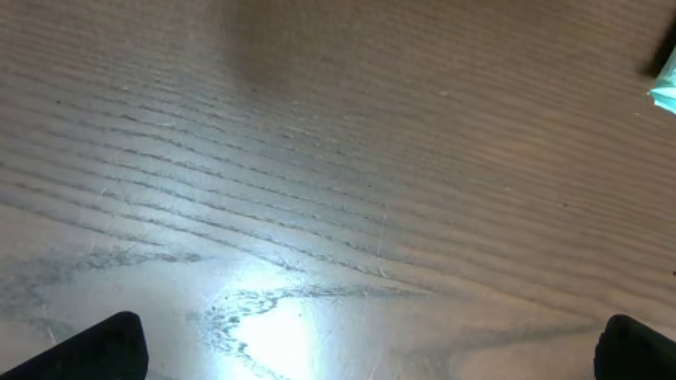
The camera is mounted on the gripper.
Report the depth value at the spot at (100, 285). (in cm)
22.5 cm
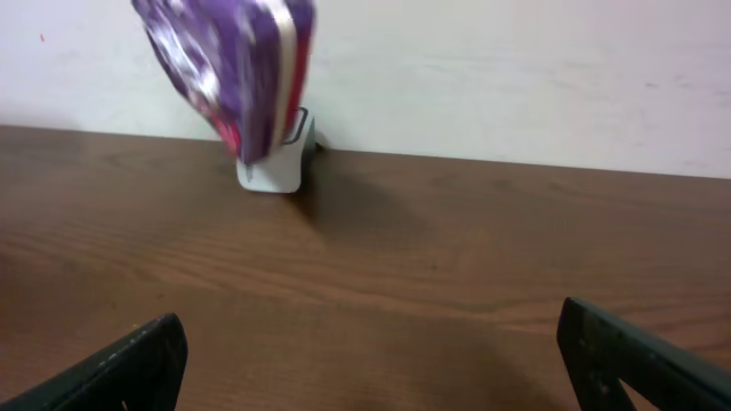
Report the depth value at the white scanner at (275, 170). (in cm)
47.5 cm
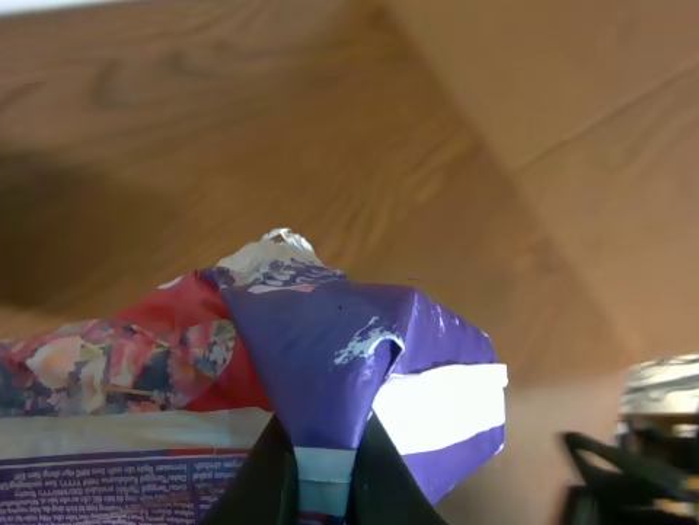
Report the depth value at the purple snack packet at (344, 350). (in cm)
8.0 cm
